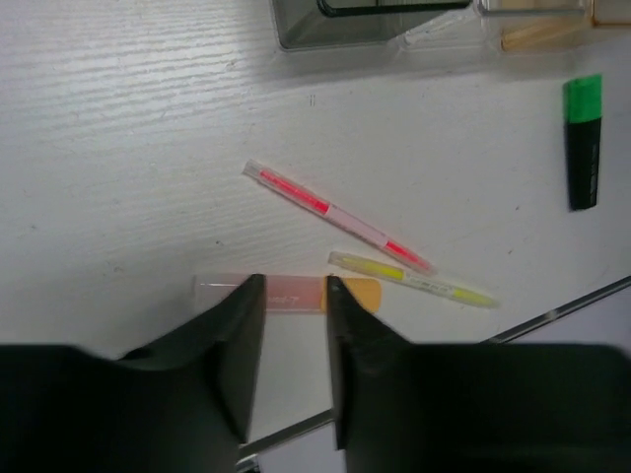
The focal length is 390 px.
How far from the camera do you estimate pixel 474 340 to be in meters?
0.310

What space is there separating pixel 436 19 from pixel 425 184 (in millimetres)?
106

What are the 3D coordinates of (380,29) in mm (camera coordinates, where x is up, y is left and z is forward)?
(110, -37, 199)

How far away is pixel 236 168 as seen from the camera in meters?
0.216

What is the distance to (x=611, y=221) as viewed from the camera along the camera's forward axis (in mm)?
350

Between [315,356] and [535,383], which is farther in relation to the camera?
[315,356]

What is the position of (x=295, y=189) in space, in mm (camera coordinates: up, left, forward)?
(29, 7, 225)

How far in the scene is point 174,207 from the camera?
207mm

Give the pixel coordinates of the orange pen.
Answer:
(363, 292)

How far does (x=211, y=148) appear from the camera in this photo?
20.9 centimetres

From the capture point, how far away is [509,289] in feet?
1.033

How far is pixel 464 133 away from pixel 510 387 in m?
0.271

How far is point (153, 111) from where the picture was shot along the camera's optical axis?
196 millimetres

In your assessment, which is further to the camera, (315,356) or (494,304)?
(494,304)

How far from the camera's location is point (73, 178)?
18.7 cm

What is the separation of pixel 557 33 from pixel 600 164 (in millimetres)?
152

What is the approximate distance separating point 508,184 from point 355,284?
0.149 meters

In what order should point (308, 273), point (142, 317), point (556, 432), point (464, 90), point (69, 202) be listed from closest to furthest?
1. point (556, 432)
2. point (69, 202)
3. point (142, 317)
4. point (308, 273)
5. point (464, 90)
